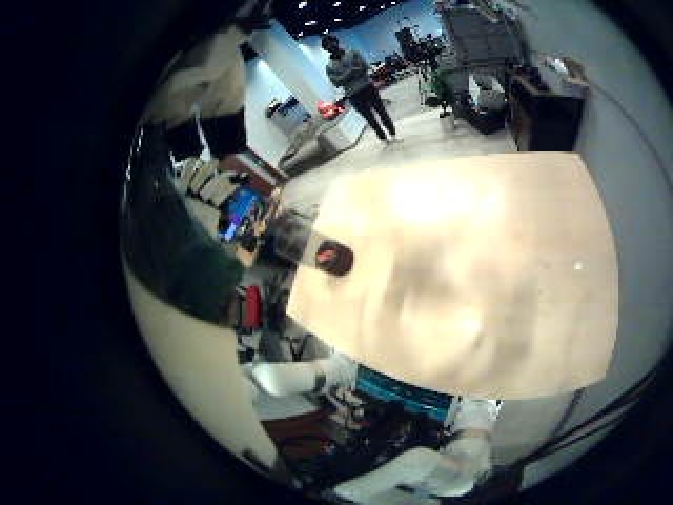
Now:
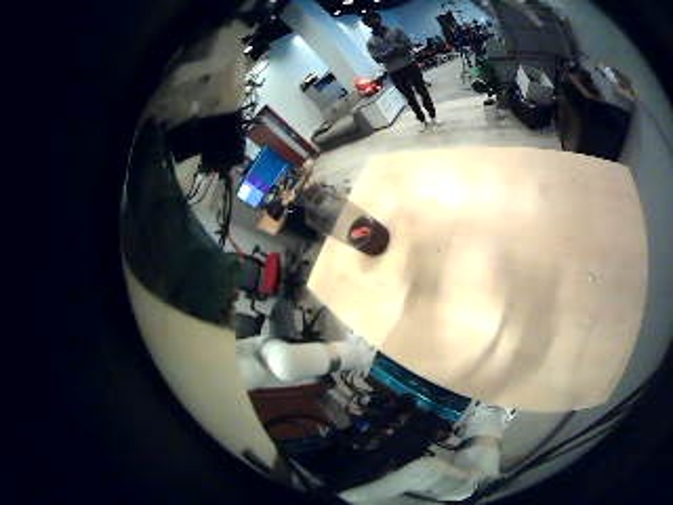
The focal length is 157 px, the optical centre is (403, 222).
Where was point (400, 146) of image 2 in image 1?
[364, 165]
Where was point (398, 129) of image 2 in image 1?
[361, 149]
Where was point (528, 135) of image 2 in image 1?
[483, 141]
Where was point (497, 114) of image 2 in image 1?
[452, 125]
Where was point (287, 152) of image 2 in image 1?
[255, 180]
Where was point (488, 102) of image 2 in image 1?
[444, 114]
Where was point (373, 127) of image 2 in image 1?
[337, 149]
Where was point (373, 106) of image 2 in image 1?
[336, 128]
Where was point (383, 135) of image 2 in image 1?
[347, 156]
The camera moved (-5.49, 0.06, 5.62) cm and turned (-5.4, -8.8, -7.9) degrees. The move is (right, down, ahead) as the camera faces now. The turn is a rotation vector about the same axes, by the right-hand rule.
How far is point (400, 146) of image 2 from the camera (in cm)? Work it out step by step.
Same point in image 1: (364, 165)
Lens distortion: small
Without the rotation = (364, 165) rotated by (5.4, 8.8, 7.9) degrees = (397, 146)
Shift in x = 397 - 400 = -3 px, too small to triangulate
Estimated depth ≈ 210.0 cm
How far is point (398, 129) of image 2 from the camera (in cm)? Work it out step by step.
Same point in image 1: (361, 149)
Lens distortion: too large to triangulate
Estimated depth ≈ 237.6 cm
